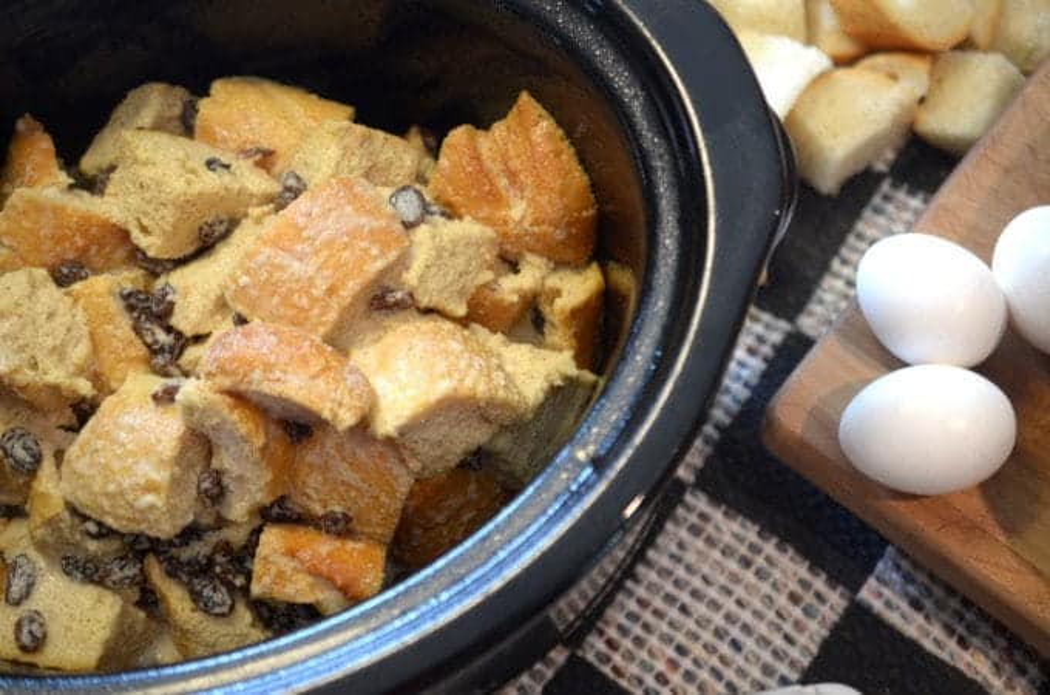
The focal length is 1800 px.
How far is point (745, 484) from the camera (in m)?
0.589
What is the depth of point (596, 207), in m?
0.539
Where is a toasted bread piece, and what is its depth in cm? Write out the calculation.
Pixel: (320, 258)
Edge pixels: (246, 315), (389, 207)
Size in the image = √((389 - 246)² + (315 - 207)²) = 179 px
Real size ≈ 5.0 cm
Distance = focal length · real size / size in the image = 1800 · 5.0 / 179 = 50.3 cm
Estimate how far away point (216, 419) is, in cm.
48.0
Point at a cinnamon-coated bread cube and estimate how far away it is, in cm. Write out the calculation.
Pixel: (521, 184)
Edge pixels: (453, 130), (593, 244)
Size in the image = √((593 - 453)² + (244 - 130)²) = 181 px
Real size ≈ 5.4 cm
Distance = focal length · real size / size in the image = 1800 · 5.4 / 181 = 53.7 cm
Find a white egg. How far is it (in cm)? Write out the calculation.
Pixel: (928, 430)
Edge pixels: (839, 433), (1016, 425)
Size in the image = √((1016 - 839)² + (433 - 425)²) = 177 px
Real size ≈ 5.2 cm
Distance = focal length · real size / size in the image = 1800 · 5.2 / 177 = 52.9 cm
